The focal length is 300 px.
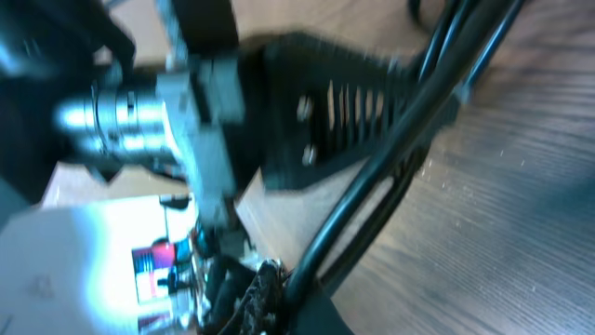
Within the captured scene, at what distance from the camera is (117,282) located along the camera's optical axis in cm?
283.6

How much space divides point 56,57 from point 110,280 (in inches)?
131.96

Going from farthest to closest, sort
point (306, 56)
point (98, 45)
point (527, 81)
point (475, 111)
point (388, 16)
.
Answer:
point (388, 16) → point (475, 111) → point (527, 81) → point (98, 45) → point (306, 56)

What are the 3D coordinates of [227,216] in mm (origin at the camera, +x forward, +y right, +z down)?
(122, -27, 20)

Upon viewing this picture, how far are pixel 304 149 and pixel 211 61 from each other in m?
0.05

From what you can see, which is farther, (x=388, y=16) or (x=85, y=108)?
(x=388, y=16)

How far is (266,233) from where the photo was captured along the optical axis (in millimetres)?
632

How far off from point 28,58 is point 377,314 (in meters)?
0.33

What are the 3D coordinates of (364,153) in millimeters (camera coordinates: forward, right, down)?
(131, 30, -6)

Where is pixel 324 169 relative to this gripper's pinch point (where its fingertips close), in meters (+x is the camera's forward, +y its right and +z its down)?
(0.039, 0.013, -0.033)

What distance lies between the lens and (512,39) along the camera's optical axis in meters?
0.17

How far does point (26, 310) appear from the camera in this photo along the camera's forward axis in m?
2.71

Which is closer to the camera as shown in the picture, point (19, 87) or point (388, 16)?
point (19, 87)

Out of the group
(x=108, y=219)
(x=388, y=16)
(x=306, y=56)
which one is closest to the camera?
(x=306, y=56)

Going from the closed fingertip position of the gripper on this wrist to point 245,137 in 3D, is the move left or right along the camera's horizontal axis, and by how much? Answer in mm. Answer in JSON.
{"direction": "left", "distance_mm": 19}

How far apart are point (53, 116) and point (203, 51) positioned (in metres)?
0.09

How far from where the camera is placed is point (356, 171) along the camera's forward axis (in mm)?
317

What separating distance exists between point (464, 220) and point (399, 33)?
0.510ft

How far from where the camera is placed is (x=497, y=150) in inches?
7.16

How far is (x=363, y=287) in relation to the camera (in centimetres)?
32.0

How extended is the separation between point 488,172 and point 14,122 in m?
0.26

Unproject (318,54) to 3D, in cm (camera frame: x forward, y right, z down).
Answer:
(11.1, 0.9, -4.1)

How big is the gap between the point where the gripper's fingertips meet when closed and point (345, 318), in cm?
31.2

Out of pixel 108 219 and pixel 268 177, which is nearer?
pixel 268 177

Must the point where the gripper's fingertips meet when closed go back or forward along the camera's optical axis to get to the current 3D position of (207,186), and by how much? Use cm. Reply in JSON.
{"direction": "forward", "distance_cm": 2.0}

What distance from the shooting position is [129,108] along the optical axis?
5.18 inches

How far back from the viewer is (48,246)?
8.720 feet
